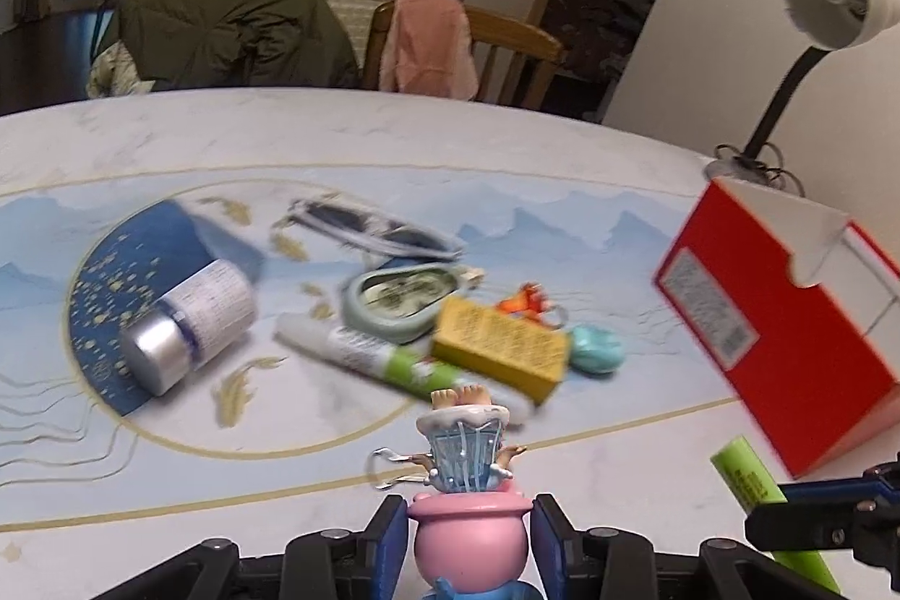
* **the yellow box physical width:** 1.4 in
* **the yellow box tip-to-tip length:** 2.9 in
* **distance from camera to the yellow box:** 11.4 in
